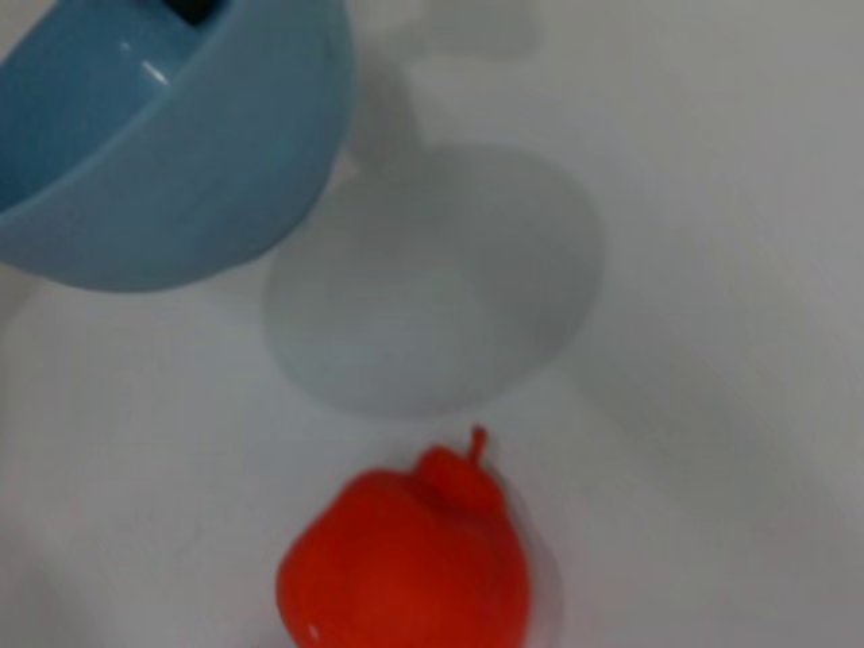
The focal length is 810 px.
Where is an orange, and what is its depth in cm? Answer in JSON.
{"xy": [407, 567], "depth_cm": 24.2}
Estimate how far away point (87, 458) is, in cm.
35.9
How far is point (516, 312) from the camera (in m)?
0.341
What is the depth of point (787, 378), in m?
0.298
